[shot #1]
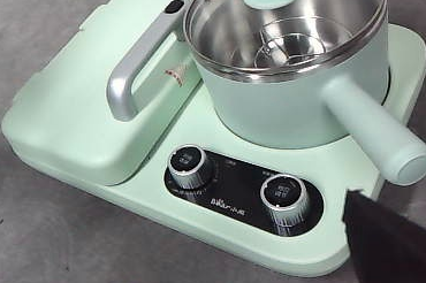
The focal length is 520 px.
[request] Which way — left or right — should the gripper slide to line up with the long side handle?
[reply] left
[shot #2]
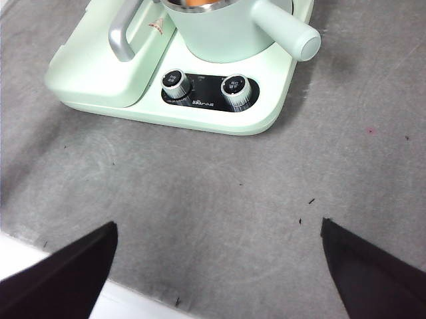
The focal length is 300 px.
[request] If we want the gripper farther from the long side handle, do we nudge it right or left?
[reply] left
